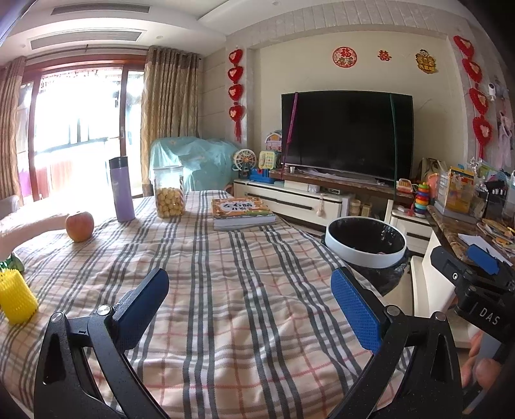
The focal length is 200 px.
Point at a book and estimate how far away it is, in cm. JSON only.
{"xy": [243, 211], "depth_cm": 53.8}
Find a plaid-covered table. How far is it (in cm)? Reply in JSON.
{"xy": [225, 274], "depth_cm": 31.3}
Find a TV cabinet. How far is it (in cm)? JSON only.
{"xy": [306, 200], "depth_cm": 159.9}
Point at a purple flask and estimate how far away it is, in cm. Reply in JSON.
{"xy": [121, 190], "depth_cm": 49.9}
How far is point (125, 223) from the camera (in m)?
0.508
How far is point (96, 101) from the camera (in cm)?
237.6
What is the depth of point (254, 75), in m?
2.018
